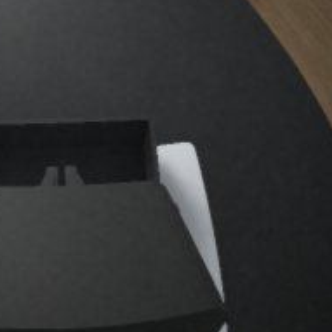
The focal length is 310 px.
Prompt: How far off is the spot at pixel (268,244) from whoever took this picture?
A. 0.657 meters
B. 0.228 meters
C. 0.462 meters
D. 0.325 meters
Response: D

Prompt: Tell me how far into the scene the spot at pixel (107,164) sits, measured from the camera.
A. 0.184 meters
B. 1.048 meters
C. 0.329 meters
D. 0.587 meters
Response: C

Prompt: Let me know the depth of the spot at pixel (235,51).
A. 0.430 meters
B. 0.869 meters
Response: A

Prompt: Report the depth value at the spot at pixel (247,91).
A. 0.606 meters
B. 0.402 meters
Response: B

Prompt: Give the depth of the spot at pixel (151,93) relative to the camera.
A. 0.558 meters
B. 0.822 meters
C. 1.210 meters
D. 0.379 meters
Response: D

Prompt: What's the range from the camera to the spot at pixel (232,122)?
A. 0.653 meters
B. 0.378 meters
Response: B

